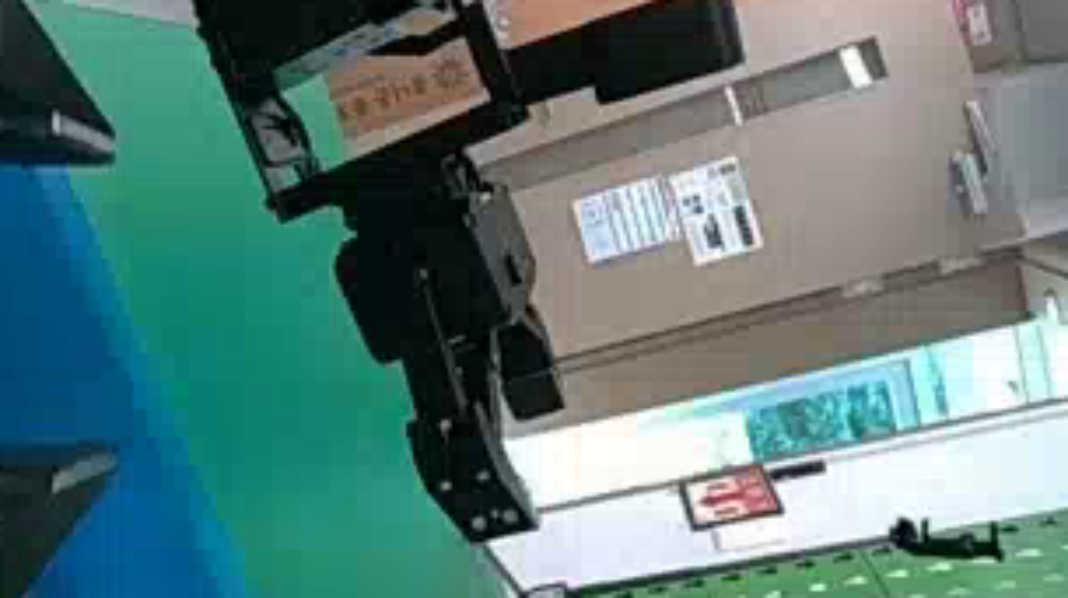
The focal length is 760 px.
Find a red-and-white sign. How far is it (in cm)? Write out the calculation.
Position in the image: (733, 498)
Endpoints: (688, 506), (770, 488)
Apparent size = √((770 − 688)² + (506 − 488)²) = 84 px
Physical size ≈ 16.2 cm
Depth = focal length × physical size ÷ apparent size = 760 × 16.2 ÷ 84 = 146.6 cm
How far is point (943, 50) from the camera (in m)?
2.149
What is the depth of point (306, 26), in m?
0.255
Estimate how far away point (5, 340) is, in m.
0.319
